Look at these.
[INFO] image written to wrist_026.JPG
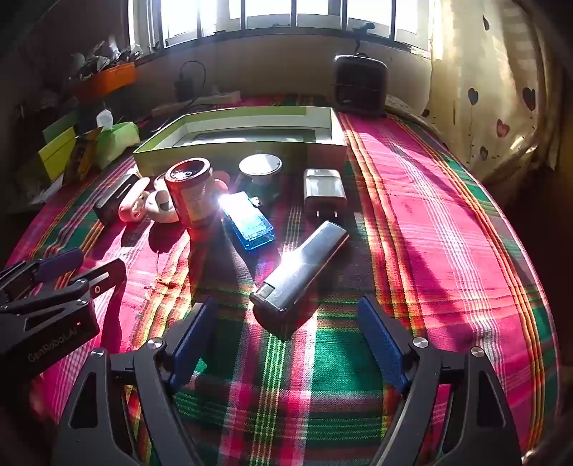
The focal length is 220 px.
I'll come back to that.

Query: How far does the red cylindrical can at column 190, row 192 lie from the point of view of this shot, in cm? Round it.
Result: ~12 centimetres
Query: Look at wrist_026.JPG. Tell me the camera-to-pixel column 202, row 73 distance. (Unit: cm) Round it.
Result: ~48 centimetres
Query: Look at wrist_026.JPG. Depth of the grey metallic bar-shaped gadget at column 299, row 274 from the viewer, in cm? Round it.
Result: ~13 centimetres
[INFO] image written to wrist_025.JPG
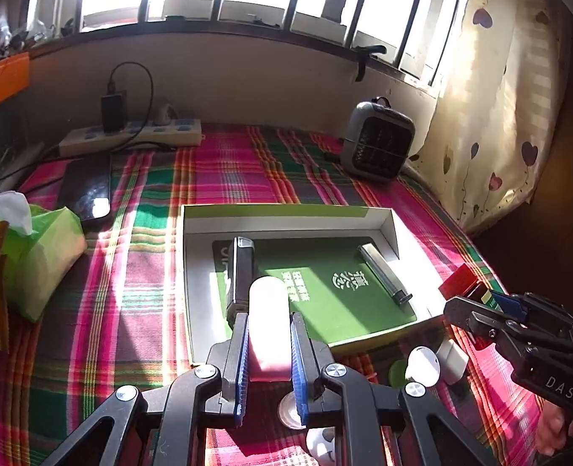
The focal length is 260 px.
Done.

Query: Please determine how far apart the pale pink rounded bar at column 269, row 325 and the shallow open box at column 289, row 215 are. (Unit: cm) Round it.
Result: ~17 centimetres
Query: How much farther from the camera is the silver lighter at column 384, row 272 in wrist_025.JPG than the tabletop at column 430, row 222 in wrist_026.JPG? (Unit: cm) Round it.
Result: 8 centimetres
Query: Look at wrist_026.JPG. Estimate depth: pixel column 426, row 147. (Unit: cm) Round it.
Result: ~30 centimetres
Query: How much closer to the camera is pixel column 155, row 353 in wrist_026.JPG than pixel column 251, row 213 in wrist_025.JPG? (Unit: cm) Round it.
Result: 19 centimetres
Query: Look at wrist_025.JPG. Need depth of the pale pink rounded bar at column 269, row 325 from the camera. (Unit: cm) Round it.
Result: ~11 centimetres
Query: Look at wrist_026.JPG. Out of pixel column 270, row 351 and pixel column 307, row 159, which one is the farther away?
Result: pixel column 307, row 159
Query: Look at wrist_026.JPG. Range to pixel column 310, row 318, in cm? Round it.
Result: ~12 centimetres
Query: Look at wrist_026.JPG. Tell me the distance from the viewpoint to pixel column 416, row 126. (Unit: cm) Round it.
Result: ~39 centimetres
